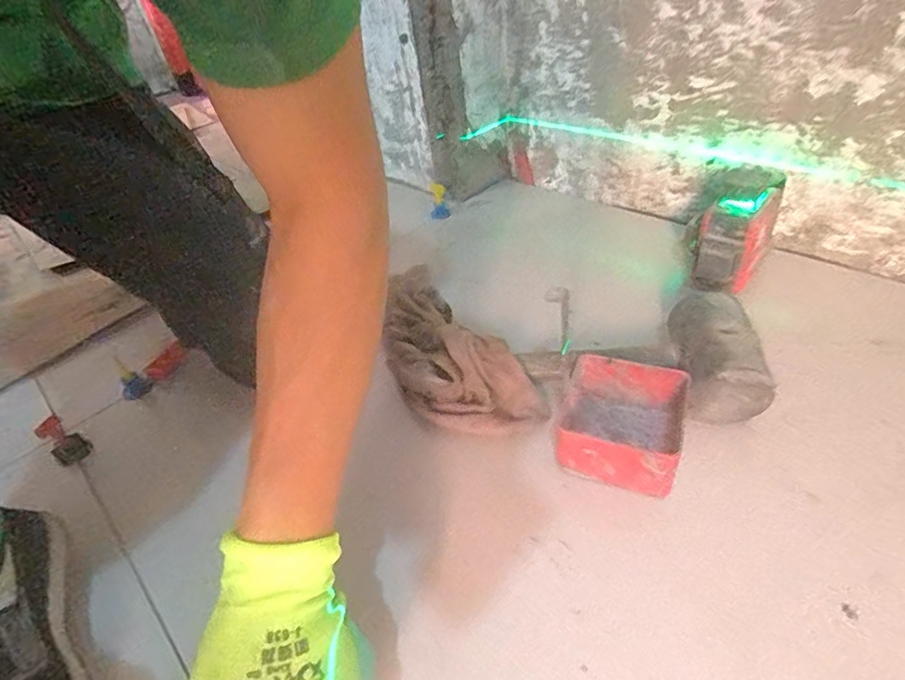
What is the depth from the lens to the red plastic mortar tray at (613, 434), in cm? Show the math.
Edge pixels: (632, 361), (609, 485)
Actual span parallel to the image plane ≈ 11.6 cm
Span in the image = √((632 − 609)² + (485 − 361)²) = 126 px
Focal length ≈ 510 px
Distance from the camera = focal length × actual span / span in the image = 510 × 11.6 / 126 = 47.0 cm
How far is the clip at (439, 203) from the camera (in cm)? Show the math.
Edge pixels: (439, 183), (440, 219)
Actual span parallel to the image plane ≈ 6.1 cm
Span in the image = √((440 − 439)² + (219 − 183)²) = 36 px
Distance from the camera = focal length × actual span / span in the image = 510 × 6.1 / 36 = 86.4 cm
